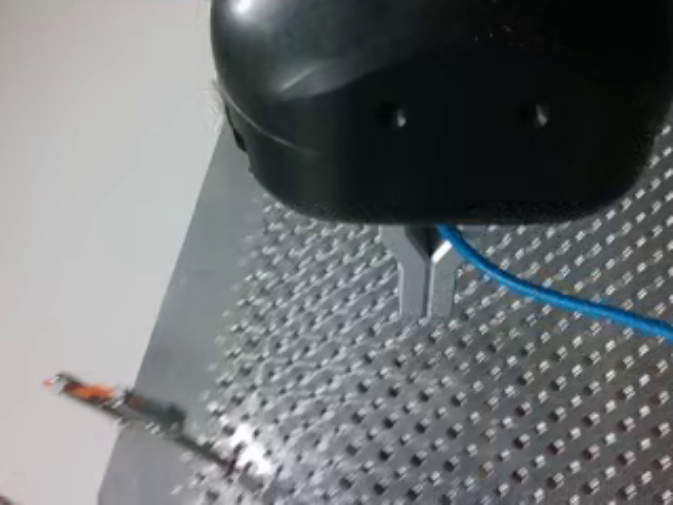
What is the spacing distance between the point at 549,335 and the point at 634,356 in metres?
0.052

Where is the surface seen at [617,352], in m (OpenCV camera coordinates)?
(0.178, 0.063, 0.393)

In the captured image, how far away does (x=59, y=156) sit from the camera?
0.552 meters

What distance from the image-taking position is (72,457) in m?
0.420

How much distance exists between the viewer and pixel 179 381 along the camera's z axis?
43.0cm

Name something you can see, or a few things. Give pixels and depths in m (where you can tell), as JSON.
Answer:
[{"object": "blue cable", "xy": [608, 316]}, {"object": "clip post", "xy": [129, 407], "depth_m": 0.259}]

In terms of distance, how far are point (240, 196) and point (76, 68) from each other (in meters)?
0.234

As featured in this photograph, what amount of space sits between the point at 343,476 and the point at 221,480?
0.075m

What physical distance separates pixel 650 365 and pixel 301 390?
0.725ft

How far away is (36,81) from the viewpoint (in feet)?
1.991

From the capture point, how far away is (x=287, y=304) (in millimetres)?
445

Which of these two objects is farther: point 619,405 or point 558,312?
point 558,312

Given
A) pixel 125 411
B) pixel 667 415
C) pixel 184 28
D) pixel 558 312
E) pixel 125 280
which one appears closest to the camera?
pixel 125 411

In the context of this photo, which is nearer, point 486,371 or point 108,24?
point 486,371

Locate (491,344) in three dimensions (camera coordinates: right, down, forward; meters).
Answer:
(0.100, 0.059, 0.407)

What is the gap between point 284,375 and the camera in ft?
1.378

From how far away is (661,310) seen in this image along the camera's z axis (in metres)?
0.403

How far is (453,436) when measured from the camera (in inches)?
15.16
